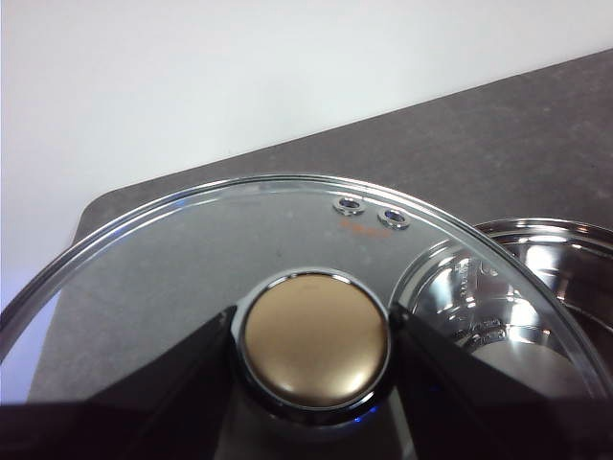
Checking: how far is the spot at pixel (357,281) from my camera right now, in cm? 11.6 centimetres.
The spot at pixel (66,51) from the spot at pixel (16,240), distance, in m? 0.428 metres.
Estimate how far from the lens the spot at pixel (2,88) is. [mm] 689 millimetres.
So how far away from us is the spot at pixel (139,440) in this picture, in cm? 6.8 centimetres.
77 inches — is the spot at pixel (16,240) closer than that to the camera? Yes.
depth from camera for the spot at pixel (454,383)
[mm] 84 millimetres.
